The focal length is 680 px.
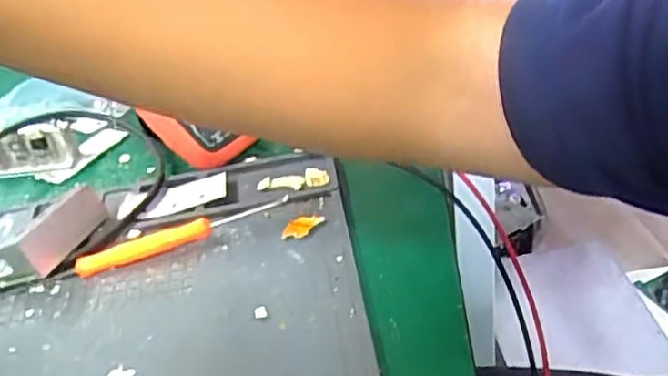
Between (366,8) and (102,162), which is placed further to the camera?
(102,162)

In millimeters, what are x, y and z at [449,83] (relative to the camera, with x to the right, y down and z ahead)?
(50, -46, 294)

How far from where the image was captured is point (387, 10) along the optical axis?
28.6 cm

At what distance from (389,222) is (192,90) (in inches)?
5.98

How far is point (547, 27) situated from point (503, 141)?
0.167 ft

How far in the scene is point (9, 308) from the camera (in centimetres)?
39.5

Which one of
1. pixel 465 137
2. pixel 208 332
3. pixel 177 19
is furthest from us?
pixel 208 332

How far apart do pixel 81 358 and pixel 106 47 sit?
0.168 m

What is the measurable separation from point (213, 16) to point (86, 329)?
0.628 feet

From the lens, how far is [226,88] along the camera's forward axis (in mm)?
288

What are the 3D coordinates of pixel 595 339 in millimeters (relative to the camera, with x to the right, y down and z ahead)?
(361, 209, 910)

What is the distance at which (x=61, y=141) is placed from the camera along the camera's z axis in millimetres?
498

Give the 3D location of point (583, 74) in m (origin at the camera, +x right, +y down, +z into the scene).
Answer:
(0.096, -0.044, 0.253)

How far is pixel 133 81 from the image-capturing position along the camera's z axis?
286mm

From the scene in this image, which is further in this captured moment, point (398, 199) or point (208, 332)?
point (398, 199)

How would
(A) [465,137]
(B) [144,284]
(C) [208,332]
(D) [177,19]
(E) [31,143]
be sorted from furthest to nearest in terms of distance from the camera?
1. (E) [31,143]
2. (B) [144,284]
3. (C) [208,332]
4. (A) [465,137]
5. (D) [177,19]

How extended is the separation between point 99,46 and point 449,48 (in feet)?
0.470

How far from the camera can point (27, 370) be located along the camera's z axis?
1.152 feet

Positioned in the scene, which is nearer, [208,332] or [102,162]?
[208,332]

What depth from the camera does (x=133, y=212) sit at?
44.0 centimetres

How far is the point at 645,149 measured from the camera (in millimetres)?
262

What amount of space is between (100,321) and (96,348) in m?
0.018

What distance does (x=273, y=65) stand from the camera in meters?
0.283
